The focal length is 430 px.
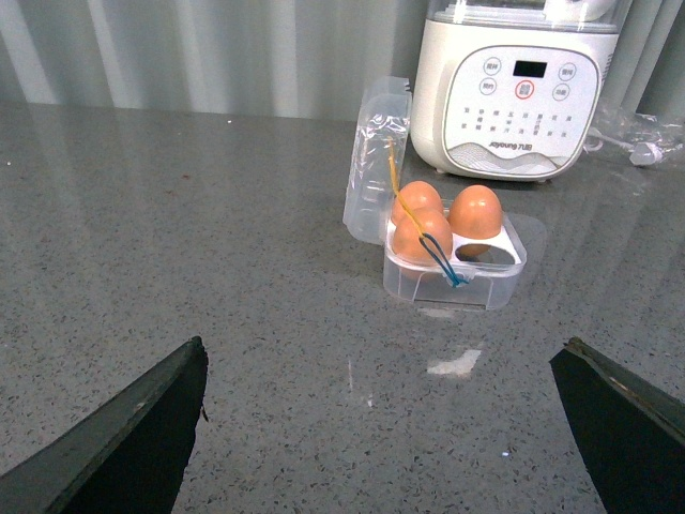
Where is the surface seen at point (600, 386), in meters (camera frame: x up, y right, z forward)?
(-0.024, 0.052, 0.084)

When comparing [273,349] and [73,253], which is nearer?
[273,349]

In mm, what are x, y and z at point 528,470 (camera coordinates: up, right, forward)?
(-101, 91, 207)

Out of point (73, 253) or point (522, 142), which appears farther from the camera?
point (522, 142)

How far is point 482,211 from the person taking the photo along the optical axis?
32.6cm

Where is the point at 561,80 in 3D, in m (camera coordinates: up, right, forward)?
(0.186, 0.223, 0.430)

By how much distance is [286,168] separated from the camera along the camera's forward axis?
20.98 inches

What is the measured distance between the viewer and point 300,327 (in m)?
0.286

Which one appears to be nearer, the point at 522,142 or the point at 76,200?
the point at 76,200

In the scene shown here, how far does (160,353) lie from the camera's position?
26.0 cm

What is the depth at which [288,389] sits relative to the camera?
242mm

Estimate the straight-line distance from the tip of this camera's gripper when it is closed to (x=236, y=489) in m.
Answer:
0.135

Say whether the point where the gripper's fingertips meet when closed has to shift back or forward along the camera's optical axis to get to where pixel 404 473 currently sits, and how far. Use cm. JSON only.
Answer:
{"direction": "forward", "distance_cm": 10.1}

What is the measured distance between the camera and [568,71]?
42.5 centimetres

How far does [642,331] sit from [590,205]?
0.755ft

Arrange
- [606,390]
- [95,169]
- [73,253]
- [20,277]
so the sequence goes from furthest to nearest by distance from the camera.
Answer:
[95,169]
[73,253]
[20,277]
[606,390]

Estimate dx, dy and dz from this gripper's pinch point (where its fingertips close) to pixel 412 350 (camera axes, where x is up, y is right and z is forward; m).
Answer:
(-0.034, 0.036, 0.171)

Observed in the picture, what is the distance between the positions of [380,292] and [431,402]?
0.102 metres

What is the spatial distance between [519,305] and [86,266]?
1.107 feet

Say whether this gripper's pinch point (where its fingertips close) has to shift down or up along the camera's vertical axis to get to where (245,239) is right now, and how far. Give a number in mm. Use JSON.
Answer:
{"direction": "up", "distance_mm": 43}

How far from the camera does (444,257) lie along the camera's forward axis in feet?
0.949

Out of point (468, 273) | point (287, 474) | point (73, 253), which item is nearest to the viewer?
point (287, 474)

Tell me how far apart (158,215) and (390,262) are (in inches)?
9.43

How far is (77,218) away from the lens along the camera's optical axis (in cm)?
40.0

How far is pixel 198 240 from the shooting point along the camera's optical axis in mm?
375

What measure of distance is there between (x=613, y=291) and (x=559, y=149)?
19.4 cm

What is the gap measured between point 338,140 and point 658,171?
45.9 cm
